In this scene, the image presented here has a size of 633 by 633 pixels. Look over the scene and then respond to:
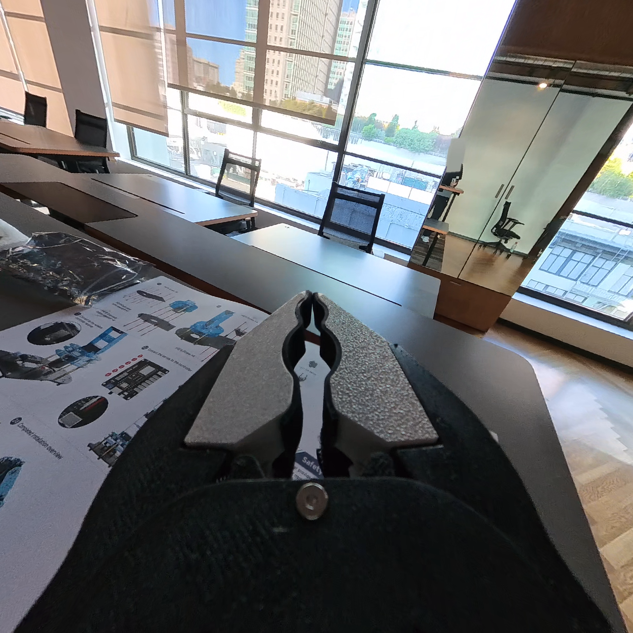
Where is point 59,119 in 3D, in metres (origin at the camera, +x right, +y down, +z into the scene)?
(-4.324, -3.315, 4.469)

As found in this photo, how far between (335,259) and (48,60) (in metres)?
6.060

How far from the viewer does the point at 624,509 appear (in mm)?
1365

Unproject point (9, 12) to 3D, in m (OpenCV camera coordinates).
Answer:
(-4.608, -4.569, 3.985)

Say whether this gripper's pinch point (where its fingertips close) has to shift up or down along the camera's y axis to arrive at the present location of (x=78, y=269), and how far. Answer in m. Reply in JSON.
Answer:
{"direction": "up", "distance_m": 0.039}

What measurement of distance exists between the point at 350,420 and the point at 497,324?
3.384 meters

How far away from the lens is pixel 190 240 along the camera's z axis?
464mm

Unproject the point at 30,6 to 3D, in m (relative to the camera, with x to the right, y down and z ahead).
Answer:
(-4.089, -4.438, 3.797)

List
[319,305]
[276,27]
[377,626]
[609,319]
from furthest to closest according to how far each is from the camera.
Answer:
[276,27]
[609,319]
[319,305]
[377,626]

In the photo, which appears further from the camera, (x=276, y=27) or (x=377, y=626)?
(x=276, y=27)

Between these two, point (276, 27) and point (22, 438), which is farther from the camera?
point (276, 27)

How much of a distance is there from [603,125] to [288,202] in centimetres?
299.0

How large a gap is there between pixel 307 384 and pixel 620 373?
370.7cm

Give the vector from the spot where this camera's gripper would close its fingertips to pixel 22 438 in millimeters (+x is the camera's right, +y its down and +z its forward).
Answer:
(-172, 85, 4)

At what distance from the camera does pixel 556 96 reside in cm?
178.0

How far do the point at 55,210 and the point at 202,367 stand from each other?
0.584m

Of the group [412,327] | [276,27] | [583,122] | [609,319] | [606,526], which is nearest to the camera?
[412,327]

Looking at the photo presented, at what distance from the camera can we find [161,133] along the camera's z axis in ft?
12.486

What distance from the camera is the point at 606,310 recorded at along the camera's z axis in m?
2.658

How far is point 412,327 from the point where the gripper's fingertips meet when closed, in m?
0.259

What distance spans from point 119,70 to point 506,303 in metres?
5.677

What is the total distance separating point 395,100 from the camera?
8.827ft

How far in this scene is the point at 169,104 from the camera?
3705 millimetres

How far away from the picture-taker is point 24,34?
4.054m

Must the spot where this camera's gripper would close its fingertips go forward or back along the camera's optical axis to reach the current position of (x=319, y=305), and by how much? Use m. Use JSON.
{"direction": "back", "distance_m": 0.033}

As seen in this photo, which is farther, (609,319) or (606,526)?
(609,319)

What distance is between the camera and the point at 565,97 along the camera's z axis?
1.761 metres
